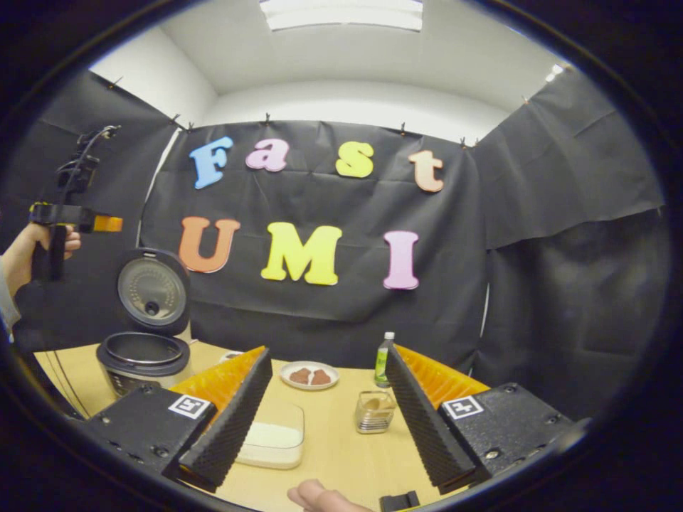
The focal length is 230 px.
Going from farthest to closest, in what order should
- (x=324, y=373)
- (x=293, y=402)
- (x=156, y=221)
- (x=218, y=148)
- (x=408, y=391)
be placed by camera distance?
1. (x=218, y=148)
2. (x=156, y=221)
3. (x=324, y=373)
4. (x=293, y=402)
5. (x=408, y=391)

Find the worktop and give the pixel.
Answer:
[334, 434]

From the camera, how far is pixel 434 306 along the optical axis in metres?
1.001

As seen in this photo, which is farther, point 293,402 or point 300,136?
point 300,136

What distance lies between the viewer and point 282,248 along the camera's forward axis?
104.3cm

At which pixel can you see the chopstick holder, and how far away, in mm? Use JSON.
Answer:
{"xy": [374, 411], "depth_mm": 372}

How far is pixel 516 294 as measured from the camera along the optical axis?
30.18 inches

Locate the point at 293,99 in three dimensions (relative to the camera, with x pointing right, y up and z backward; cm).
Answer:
(-40.3, 161.2, -156.6)

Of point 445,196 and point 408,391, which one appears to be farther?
point 445,196

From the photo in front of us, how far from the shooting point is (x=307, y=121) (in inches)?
43.80

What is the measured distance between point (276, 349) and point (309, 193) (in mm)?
867

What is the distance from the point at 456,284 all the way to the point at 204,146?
1.623m

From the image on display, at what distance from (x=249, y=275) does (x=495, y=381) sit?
130.2 centimetres

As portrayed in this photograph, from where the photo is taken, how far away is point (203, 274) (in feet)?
3.097

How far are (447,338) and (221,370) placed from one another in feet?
3.604

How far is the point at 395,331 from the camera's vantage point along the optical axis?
987mm

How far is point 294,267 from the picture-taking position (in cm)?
103.8

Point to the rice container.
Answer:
[274,439]

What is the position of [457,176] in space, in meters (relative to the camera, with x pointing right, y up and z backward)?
(0.661, 0.515, -1.102)

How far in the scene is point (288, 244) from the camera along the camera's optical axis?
1.052m

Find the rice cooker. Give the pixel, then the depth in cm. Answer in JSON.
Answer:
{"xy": [146, 334], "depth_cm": 38.5}
